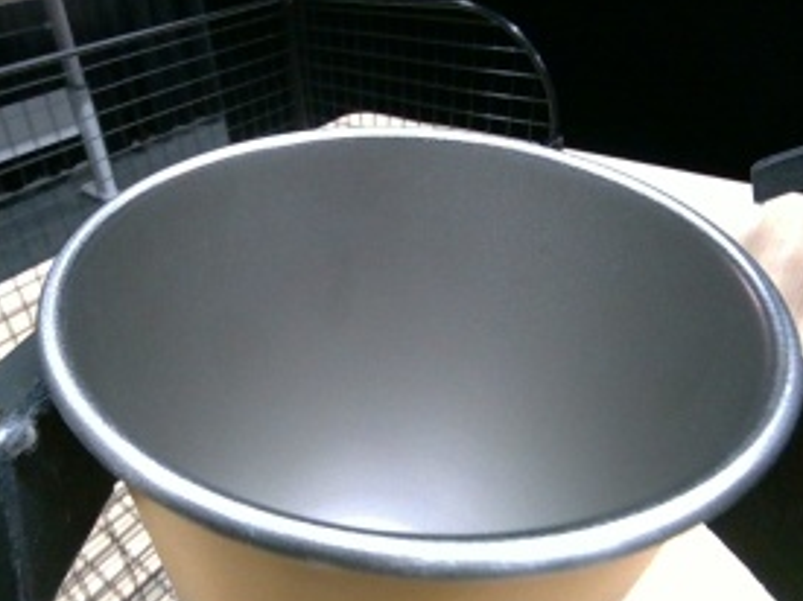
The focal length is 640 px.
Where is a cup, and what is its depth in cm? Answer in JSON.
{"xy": [413, 377], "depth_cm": 12.1}
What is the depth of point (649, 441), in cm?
7.9
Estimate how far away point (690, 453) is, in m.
0.068
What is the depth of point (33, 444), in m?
0.064
